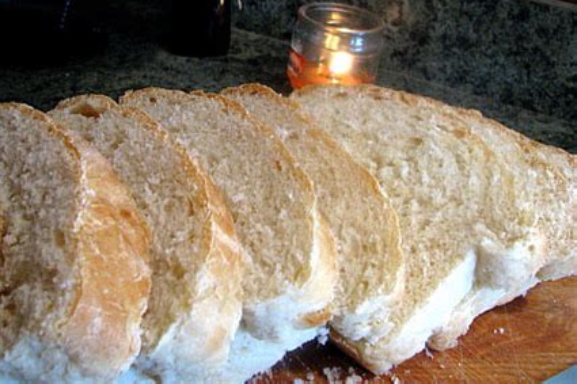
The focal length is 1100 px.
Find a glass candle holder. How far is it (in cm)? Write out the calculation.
Pixel: (334, 45)
Edges: (289, 59), (382, 31)
Apparent span = √((382 − 289)² + (59 − 31)²) = 97 px
Actual span ≈ 7.8 cm
Depth = focal length × actual span ÷ apparent span = 1100 × 7.8 ÷ 97 = 88.5 cm
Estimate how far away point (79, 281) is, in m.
0.560
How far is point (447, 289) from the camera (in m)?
0.683
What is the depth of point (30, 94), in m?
0.831
